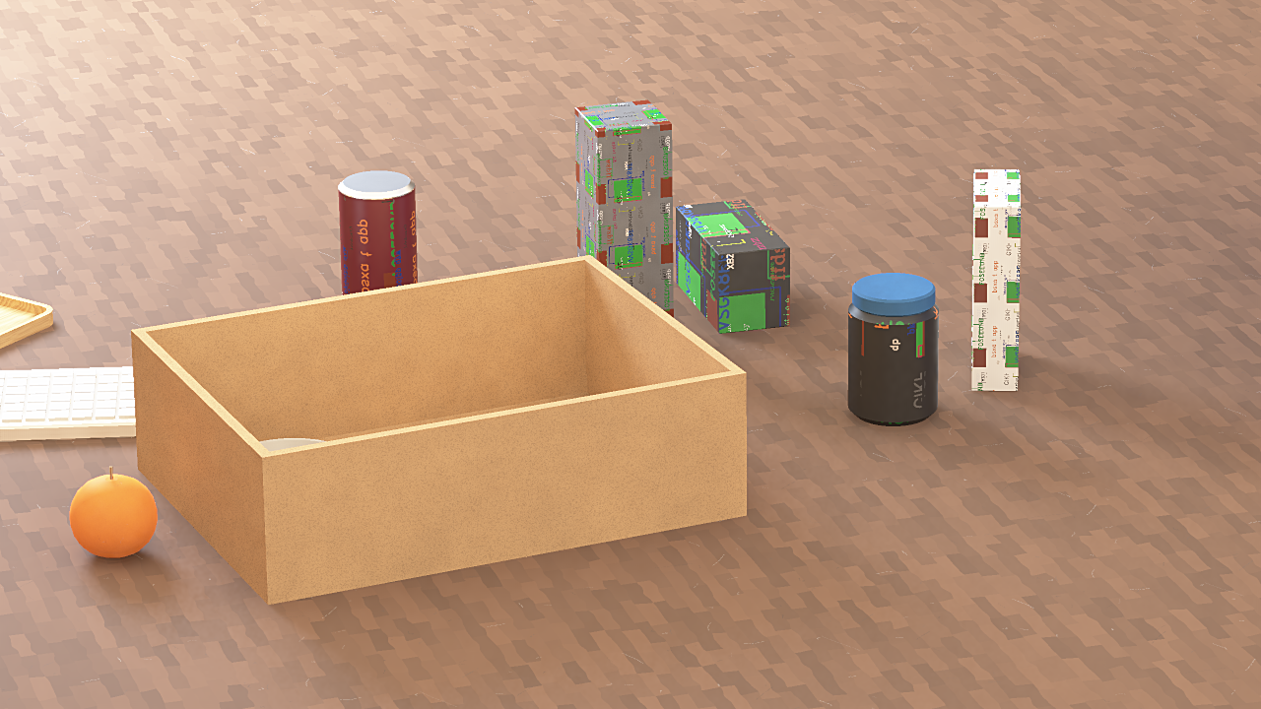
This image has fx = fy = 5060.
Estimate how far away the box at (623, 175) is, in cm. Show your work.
True size ≈ 15.1 cm
Edges: (623, 103), (625, 281)
Apparent size = √((625 - 623)² + (281 - 103)²) = 178 px
Distance = focal length · true size / apparent size = 5060 · 15.1 / 178 = 429.2 cm
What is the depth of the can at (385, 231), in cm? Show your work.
True size ≈ 6.5 cm
Edges: (340, 233), (416, 231)
Apparent size = √((416 - 340)² + (233 - 231)²) = 76 px
Distance = focal length · true size / apparent size = 5060 · 6.5 / 76 = 432.8 cm
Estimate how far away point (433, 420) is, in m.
4.155
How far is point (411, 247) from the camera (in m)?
4.361
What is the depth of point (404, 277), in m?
4.361
